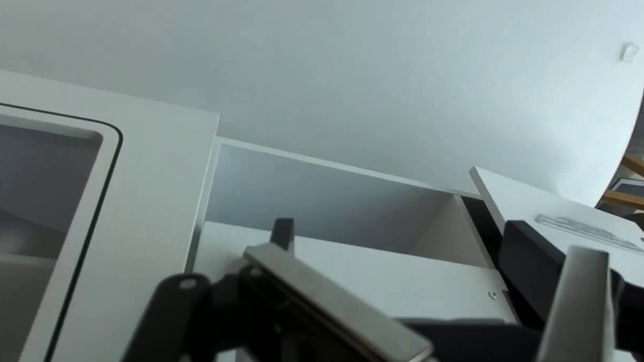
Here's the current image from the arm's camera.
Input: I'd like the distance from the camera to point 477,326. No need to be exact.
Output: About 9 centimeters
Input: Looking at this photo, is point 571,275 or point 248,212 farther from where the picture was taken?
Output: Point 248,212
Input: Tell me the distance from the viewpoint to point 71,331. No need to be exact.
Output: About 18 centimeters
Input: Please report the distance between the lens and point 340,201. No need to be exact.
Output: About 39 centimeters
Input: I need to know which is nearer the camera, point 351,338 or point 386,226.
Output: Point 351,338
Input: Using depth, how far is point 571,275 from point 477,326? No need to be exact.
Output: About 4 centimeters
